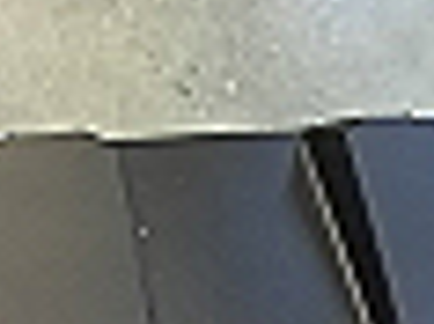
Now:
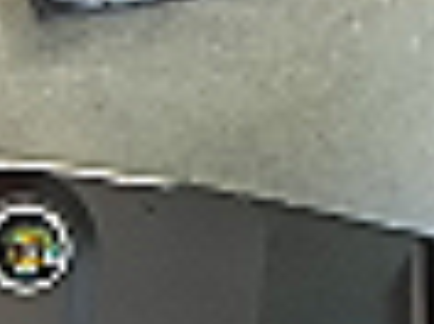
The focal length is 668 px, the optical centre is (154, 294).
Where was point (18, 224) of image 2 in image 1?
out of view
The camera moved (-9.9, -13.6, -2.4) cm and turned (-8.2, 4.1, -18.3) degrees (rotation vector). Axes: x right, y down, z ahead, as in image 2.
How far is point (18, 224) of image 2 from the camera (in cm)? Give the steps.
Same point in image 1: out of view, so can't triangulate
Depth ≈ 41.2 cm
